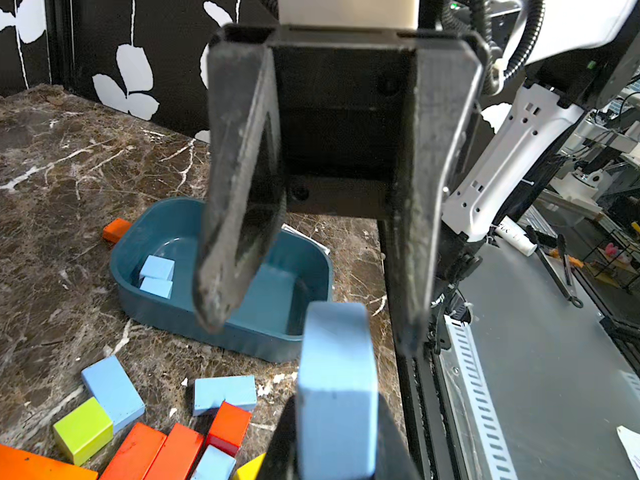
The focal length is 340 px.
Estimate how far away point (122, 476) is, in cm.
26.4
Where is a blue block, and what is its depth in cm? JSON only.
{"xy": [112, 388], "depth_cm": 30.4}
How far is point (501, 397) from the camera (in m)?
0.48
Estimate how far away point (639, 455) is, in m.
0.49
